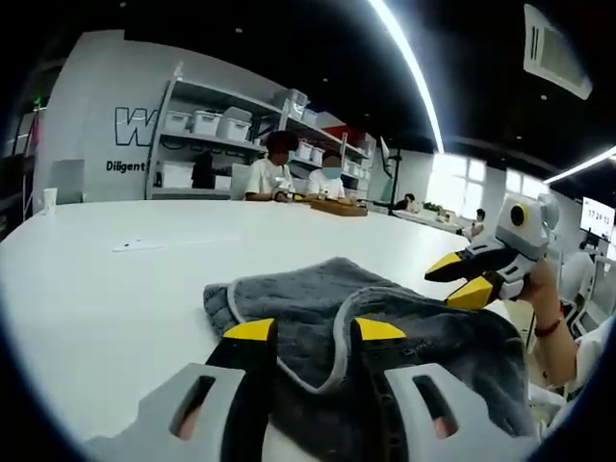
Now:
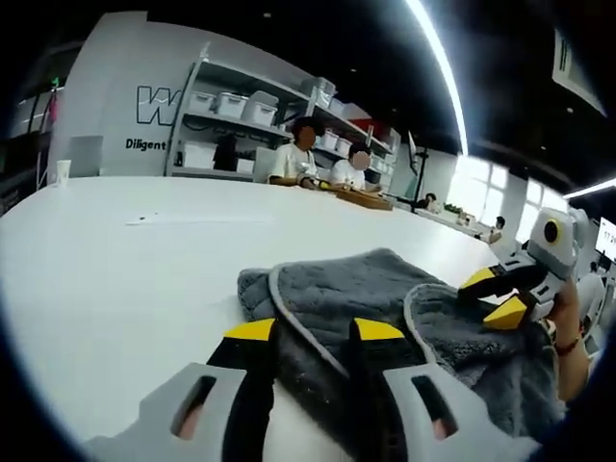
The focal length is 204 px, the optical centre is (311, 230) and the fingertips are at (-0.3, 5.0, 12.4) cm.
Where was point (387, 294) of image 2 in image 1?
[330, 298]
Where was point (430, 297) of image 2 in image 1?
[372, 299]
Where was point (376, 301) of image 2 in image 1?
[319, 305]
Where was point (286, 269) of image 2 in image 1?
[242, 282]
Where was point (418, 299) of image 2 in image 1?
[358, 302]
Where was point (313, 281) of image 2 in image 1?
[265, 291]
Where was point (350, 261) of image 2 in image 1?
[304, 272]
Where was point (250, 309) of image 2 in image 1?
[212, 316]
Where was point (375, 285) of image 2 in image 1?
[324, 291]
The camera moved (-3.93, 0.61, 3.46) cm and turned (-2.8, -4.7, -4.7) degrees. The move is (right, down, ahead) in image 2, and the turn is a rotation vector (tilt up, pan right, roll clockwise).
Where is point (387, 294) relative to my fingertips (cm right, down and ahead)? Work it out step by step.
Match in image 1: (330, 298)
Lens distortion: too large to triangulate
Depth by eye: about 18.4 cm
Right of the camera: about 7.5 cm
Down from the camera: about 6.2 cm
From the fingertips = (right, down, depth) - fingertips = (7.5, 6.2, 18.4) - (-0.3, 5.0, 12.4) = (7.8, 1.2, 6.0) cm
Is that point where the fingertips would close? no
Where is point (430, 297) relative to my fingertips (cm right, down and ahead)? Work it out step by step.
Match in image 1: (372, 299)
Lens distortion: too large to triangulate
Depth by eye: about 16.5 cm
Right of the camera: about 11.5 cm
Down from the camera: about 6.5 cm
From the fingertips = (right, down, depth) - fingertips = (11.5, 6.5, 16.5) - (-0.3, 5.0, 12.4) = (11.8, 1.5, 4.1) cm
Is that point where the fingertips would close? no
